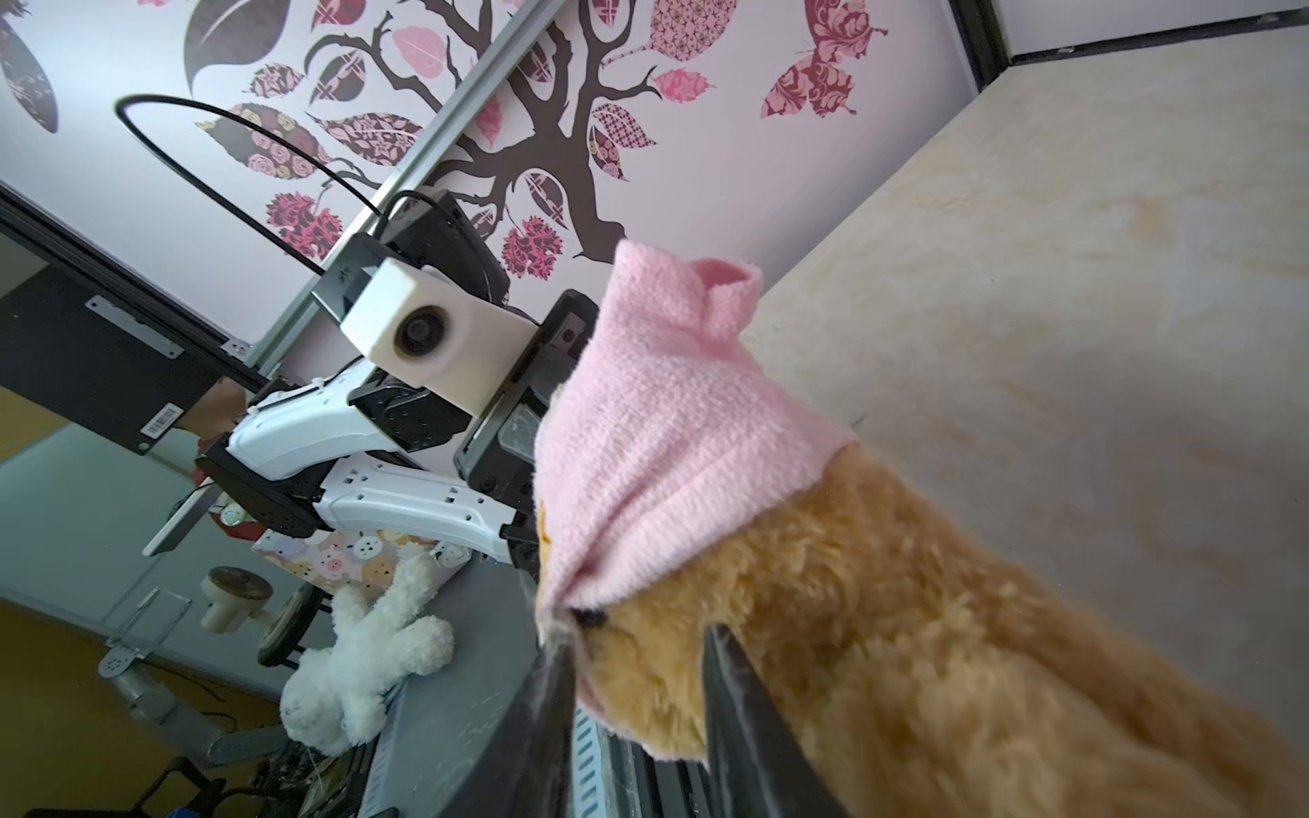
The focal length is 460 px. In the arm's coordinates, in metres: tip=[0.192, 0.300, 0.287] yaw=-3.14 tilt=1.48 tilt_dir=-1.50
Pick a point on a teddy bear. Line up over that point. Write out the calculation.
Teddy bear: pixel (661, 452)
Where the gripper would land: below the image
Gap right in the image ≈ 0.019 m
Gap up in the image ≈ 0.034 m
Image right, in the arm's axes = (cos(yaw), sin(yaw)) = (cos(-3.14), sin(-3.14)) = (-1.000, -0.002)
Image up, in the arm's axes = (-sin(yaw), cos(yaw)) = (0.002, -1.000)
Move = gap right * image right + gap up * image up = 0.019 * (-1.000, -0.002) + 0.034 * (0.002, -1.000) = (-0.019, -0.034) m
Target = tip + move = (0.192, 0.300) + (-0.019, -0.034) = (0.173, 0.266) m
Length of the move = sqrt((-0.019)^2 + (-0.034)^2) = 0.039 m
Lined up before the move (within 0.02 m)? 0.039 >= 0.02, so no
